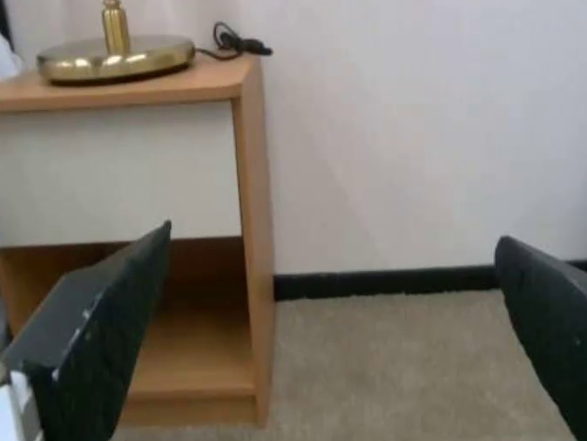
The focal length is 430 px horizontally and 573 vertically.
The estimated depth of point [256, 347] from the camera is 68.1 centimetres.
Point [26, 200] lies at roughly 60.7 centimetres from the camera.
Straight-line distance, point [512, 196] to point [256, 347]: 63.7 centimetres.
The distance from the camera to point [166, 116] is 57.1 centimetres.
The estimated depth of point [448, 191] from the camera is 94.0 centimetres.
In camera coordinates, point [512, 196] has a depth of 94.0 centimetres.
